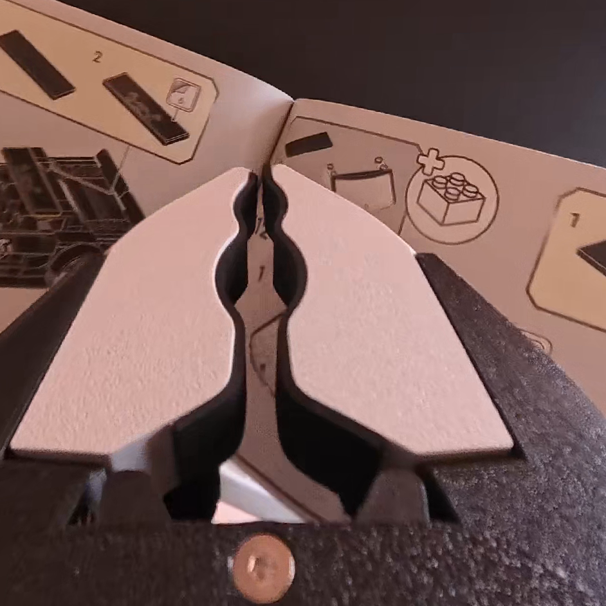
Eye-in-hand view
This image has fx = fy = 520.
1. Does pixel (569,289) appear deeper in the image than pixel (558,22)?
No.
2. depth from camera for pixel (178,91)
16 cm.
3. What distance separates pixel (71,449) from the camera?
7 cm.
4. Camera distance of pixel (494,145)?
13 cm.
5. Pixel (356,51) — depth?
17 cm.
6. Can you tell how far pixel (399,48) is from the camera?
17 cm.
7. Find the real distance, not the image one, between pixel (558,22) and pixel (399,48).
5 cm.
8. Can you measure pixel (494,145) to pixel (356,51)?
7 cm.
